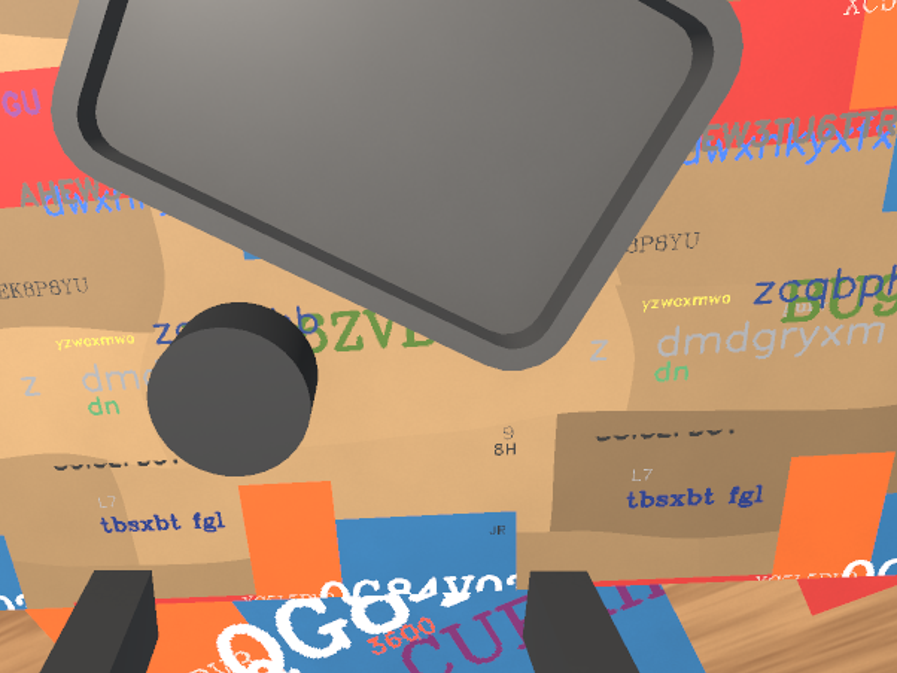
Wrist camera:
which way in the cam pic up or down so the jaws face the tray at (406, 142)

Up.

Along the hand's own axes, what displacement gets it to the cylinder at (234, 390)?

To get to the cylinder at (234, 390): 2.6 cm to the left, 1.6 cm up and 5.6 cm forward.

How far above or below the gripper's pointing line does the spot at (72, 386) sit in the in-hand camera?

Just 0.8 cm up.

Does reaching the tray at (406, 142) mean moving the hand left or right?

Should be right.

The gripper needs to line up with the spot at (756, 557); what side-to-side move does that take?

Probably 12.0 cm to the right.

